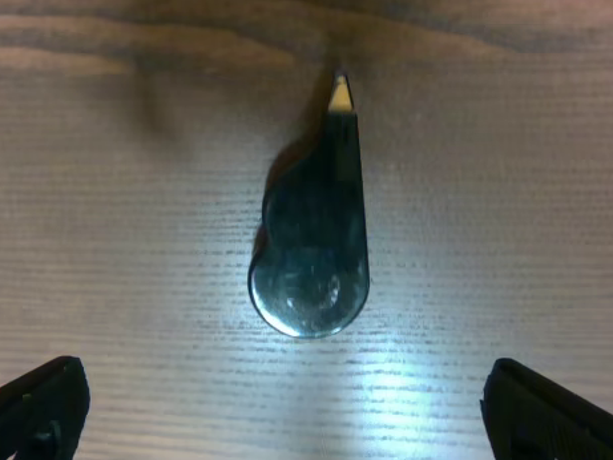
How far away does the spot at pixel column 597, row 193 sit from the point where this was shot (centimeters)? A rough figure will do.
17 cm
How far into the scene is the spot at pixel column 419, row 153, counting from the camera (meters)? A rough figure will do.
0.17 m
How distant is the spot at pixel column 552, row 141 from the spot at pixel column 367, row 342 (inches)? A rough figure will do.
4 in
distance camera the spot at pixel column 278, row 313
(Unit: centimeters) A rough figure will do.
17 cm
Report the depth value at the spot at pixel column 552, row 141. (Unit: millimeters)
167 mm
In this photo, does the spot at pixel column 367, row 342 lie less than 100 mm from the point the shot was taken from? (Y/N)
N
